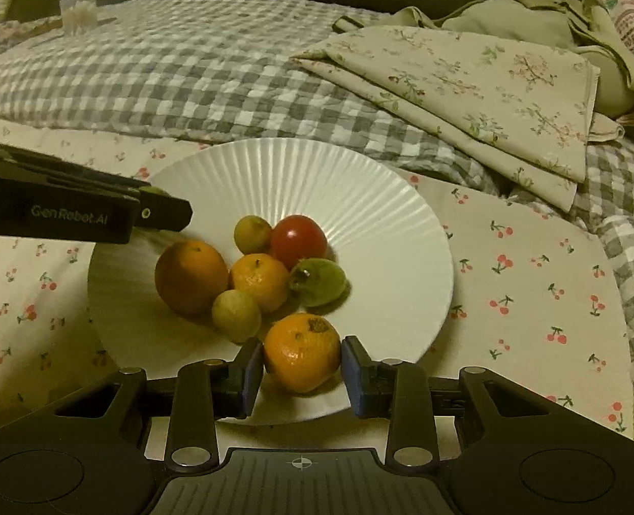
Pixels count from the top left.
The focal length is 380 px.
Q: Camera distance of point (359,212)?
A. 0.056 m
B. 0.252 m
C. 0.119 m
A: B
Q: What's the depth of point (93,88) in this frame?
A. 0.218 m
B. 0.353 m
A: B
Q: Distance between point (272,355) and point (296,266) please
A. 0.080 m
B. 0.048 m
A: A
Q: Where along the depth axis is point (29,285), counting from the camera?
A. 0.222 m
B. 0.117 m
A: A
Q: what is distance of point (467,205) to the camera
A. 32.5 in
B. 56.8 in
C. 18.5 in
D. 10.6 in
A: D
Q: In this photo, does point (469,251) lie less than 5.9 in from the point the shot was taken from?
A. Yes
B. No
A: B
